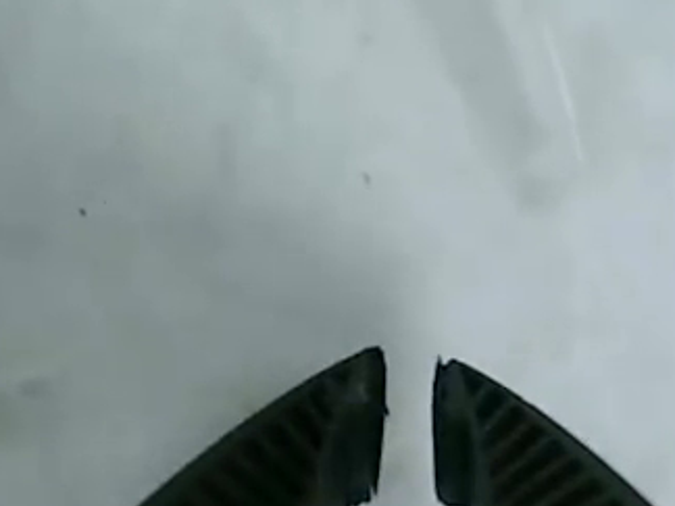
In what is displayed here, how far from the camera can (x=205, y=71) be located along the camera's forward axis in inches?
5.17

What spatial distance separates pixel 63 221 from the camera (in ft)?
0.445

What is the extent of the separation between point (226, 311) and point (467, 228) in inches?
1.43

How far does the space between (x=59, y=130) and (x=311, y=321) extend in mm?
43

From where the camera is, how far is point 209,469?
111mm

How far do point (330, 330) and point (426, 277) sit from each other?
0.016 metres

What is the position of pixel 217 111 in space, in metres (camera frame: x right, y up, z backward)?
(-0.016, 0.019, -0.132)

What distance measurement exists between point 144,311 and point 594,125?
0.225ft

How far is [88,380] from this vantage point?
13.9 cm

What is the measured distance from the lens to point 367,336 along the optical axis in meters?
0.136

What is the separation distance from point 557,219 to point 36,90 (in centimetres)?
7.3

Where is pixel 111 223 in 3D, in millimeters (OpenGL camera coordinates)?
(-31, 4, -135)

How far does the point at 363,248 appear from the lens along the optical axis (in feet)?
0.438

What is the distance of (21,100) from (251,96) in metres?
0.030

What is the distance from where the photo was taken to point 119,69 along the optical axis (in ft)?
0.433

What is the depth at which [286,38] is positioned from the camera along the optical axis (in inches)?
5.11

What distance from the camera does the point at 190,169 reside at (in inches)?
5.26

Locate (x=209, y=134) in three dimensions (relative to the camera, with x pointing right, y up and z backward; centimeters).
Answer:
(-1.7, 1.6, -13.3)
